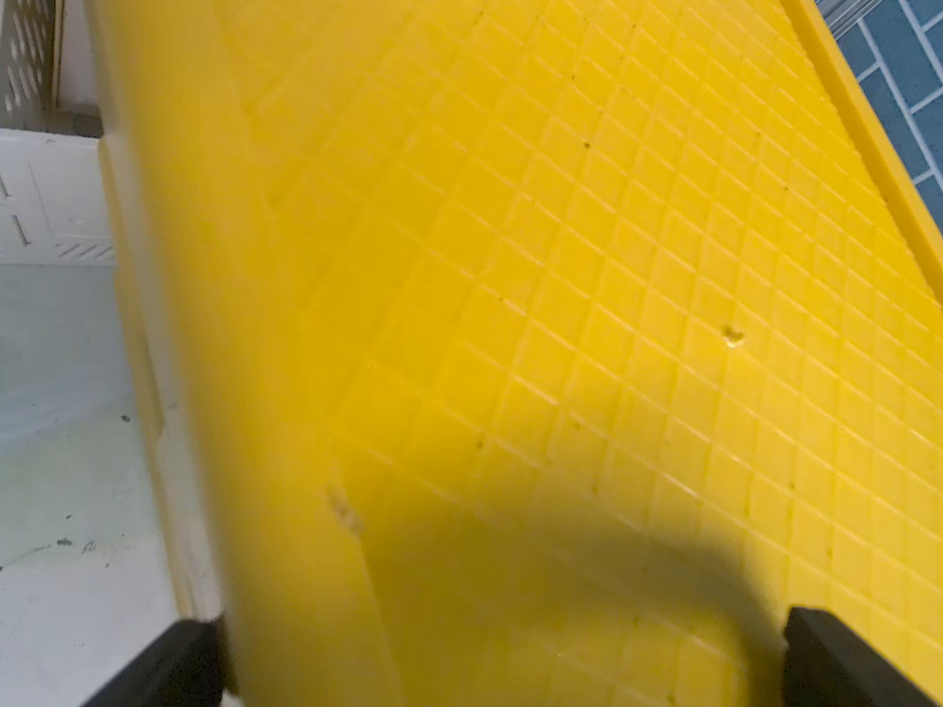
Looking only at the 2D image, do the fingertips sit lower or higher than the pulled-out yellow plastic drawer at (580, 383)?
lower
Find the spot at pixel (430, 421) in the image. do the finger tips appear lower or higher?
lower
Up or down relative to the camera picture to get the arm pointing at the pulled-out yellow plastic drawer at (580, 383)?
up
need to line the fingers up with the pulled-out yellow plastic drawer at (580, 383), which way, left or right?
right
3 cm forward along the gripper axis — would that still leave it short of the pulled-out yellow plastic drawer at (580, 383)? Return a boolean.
false
